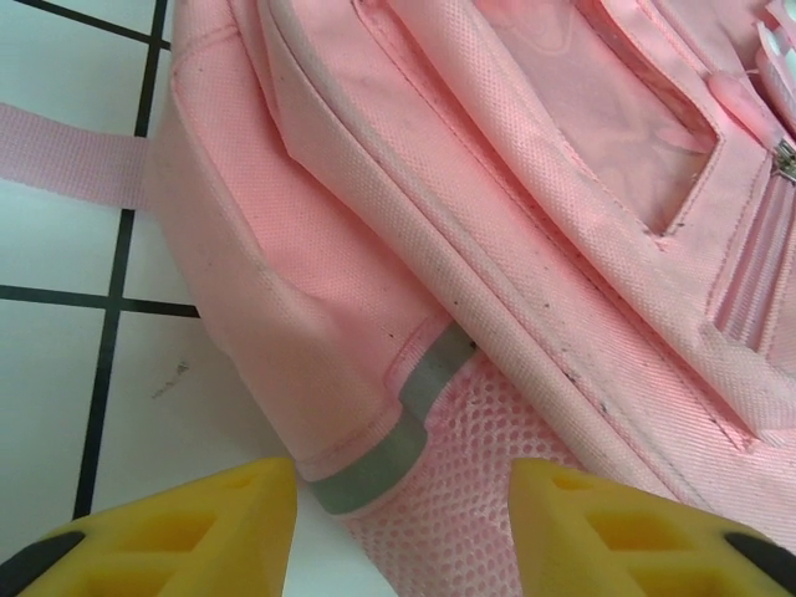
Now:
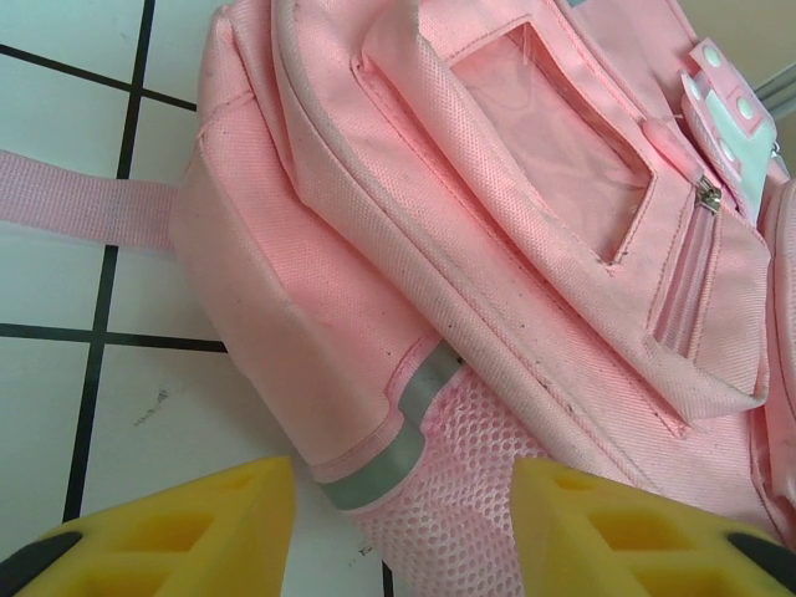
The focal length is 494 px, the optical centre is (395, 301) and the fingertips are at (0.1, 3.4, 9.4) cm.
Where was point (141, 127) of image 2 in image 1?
[158, 81]
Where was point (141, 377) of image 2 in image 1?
[159, 347]
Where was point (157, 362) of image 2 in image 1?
[176, 331]
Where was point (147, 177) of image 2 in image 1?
[151, 133]
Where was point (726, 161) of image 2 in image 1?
out of view
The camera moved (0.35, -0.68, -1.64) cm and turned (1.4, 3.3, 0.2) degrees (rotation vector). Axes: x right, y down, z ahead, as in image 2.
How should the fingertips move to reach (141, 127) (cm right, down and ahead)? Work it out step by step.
In image 1: (158, 81)
Lens distortion: small
Corrected for the turn = (158, 81) rotated by (-1.4, -3.3, -0.2) degrees = (124, 90)
Shift in y = 90 - 127 = -37 px
Pixels from centre = 90 - 301 = -211 px
Depth = (focal length × move down - pixels from centre × move ahead) / shift = (494 × (-0.68) - (-211) × (-1.64)) / (-37) = (-335.92 - 346.04) / (-37) = -681.96 / (-37) = 18.4 cm
Right of the camera ≈ -9.6 cm
Down from the camera ≈ -6.6 cm
Offset = (right, down, depth) - fingertips = (-9.6, -6.6, 18.4) - (0.1, 3.4, 9.4) = (-9.7, -10.0, 9.0) cm
Between the fingers? no
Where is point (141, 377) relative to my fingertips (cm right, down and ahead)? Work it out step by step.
In image 1: (159, 347)
Lens distortion: small
Corrected for the turn = (159, 347) rotated by (-1.4, -3.3, -0.2) degrees = (123, 362)
Shift in x = 123 - 141 = -18 px
Pixels from centre = 123 - 395 = -272 px
Depth = (focal length × move right - pixels from centre × move ahead) / shift = (494 × 0.35 - (-272) × (-1.64)) / (-18) = (172.9 - 446.08) / (-18) = -273.18 / (-18) = 15.2 cm
Right of the camera = (x - centre x) × depth / focal length = (141 - 395) × 15.2 / 494 = -7.8 cm
Down from the camera = (y - centre y) × depth / focal length = (377 - 301) × 15.2 / 494 = 2.3 cm
Offset = (right, down, depth) - fingertips = (-7.8, 2.3, 15.2) - (0.1, 3.4, 9.4) = (-7.9, -1.1, 5.8) cm
Between the fingers? no
